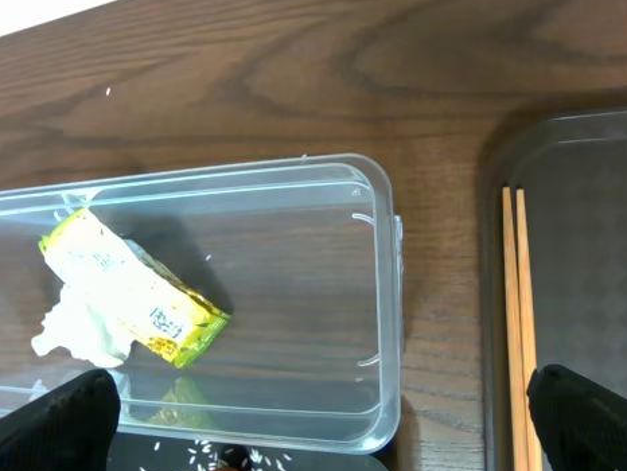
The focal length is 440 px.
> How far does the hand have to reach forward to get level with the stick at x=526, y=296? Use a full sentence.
The forward offset of the stick at x=526, y=296 from the gripper's fingertips along the tool axis is 14.3cm.
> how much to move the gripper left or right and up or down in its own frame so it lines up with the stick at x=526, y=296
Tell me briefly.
Move 11.9cm to the right and 7.2cm down.
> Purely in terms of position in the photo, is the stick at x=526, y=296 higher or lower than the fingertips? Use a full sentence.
In the photo, the stick at x=526, y=296 appears higher than the fingertips.
